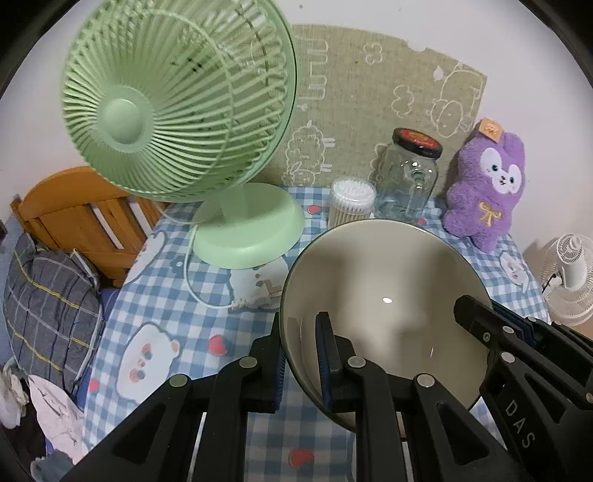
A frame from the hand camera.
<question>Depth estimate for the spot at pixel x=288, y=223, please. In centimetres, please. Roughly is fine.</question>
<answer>31 centimetres.</answer>
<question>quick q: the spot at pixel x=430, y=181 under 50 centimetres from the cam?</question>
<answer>Yes.</answer>
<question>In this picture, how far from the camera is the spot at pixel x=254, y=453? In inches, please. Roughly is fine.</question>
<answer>6 inches.</answer>
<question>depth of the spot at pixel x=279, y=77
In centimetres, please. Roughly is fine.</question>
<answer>10 centimetres.</answer>
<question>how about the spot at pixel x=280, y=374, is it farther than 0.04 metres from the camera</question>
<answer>Yes.</answer>
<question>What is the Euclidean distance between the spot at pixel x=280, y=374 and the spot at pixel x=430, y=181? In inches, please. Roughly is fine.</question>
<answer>12 inches.</answer>
